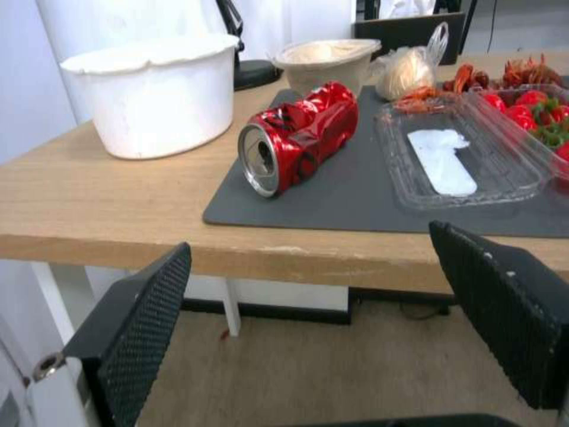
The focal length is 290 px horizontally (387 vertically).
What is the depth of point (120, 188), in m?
0.340
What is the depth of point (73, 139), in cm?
47.9
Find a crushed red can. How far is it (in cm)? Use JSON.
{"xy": [299, 136], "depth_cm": 27.5}
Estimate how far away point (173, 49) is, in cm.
49.4
